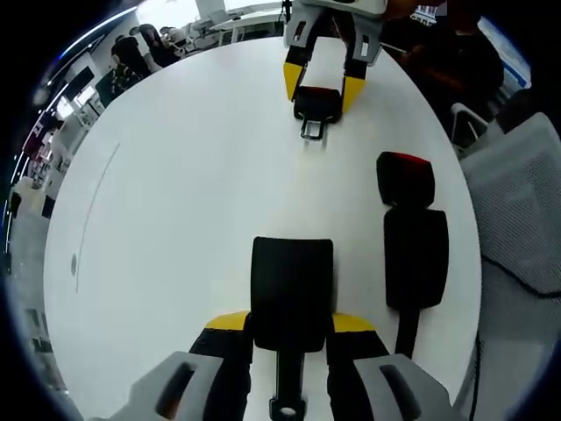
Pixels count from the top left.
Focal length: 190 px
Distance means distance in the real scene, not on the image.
The segment joining point (316, 238) and point (224, 220) has a length of 7.8 cm.
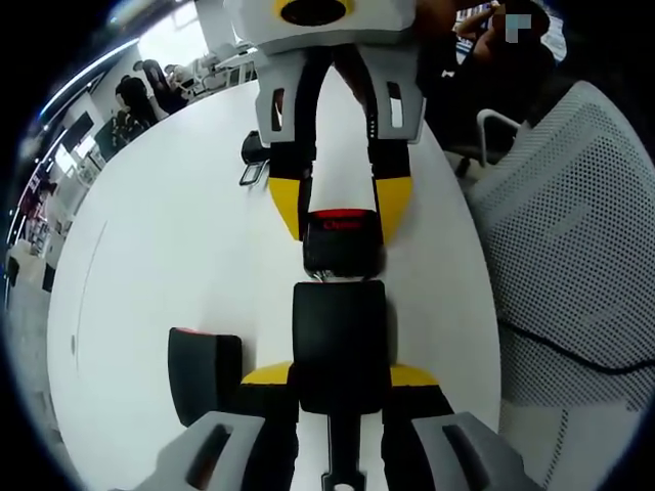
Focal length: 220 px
The segment joining point (408, 114) and point (395, 183) has a length of 4.3 cm.
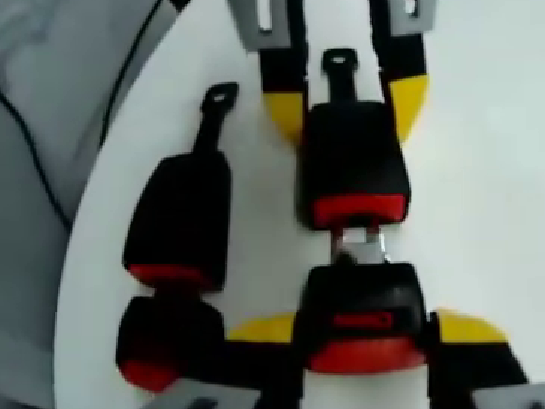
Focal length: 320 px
The segment joining point (427, 105) and point (266, 117) has a length of 11.4 cm.
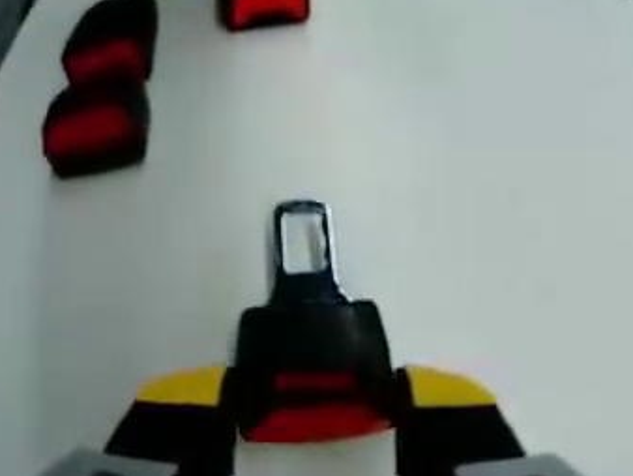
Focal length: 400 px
The segment joining point (253, 216) and point (345, 124) has a length of 6.5 cm.
